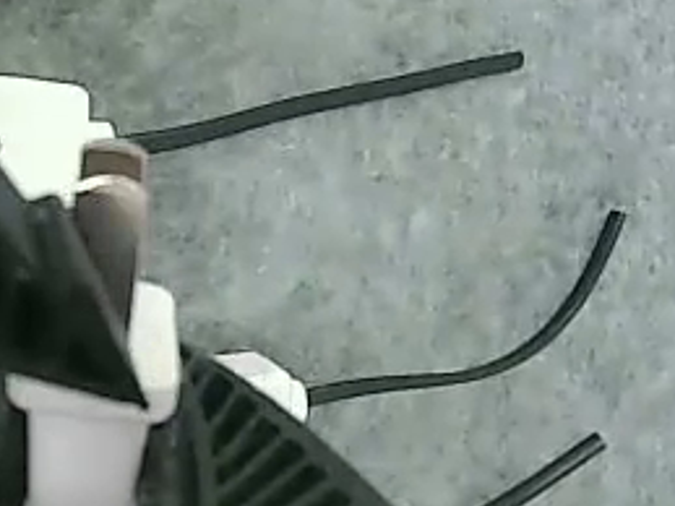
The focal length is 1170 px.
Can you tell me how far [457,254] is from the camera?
0.337m

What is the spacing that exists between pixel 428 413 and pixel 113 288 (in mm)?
235

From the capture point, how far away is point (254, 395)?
0.125 metres

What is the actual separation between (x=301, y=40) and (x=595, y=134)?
0.103 meters

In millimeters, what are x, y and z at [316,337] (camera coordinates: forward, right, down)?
(315, -6, 22)

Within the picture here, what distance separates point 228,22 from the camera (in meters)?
0.293

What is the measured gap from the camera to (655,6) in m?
0.367

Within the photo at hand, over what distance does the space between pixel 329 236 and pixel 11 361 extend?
21.9cm

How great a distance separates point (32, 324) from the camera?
9.8cm

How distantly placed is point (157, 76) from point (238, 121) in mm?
24

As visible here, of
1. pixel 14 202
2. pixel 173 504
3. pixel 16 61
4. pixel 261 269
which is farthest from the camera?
pixel 261 269

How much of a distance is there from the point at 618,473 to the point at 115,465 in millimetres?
282

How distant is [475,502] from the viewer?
34.9 centimetres

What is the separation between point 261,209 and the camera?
303 millimetres

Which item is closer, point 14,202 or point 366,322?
point 14,202

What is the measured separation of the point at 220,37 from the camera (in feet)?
0.958

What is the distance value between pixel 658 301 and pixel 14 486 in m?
0.291

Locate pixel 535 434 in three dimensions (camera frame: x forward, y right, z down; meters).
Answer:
(0.358, 0.057, 0.052)

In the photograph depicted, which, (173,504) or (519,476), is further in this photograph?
(519,476)

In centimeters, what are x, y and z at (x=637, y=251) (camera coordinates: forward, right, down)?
(37.3, 8.9, -0.1)

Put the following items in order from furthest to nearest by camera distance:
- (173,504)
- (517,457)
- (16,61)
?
(517,457)
(16,61)
(173,504)

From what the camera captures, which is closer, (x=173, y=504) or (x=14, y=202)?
(x=14, y=202)

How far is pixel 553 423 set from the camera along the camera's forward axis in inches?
14.24
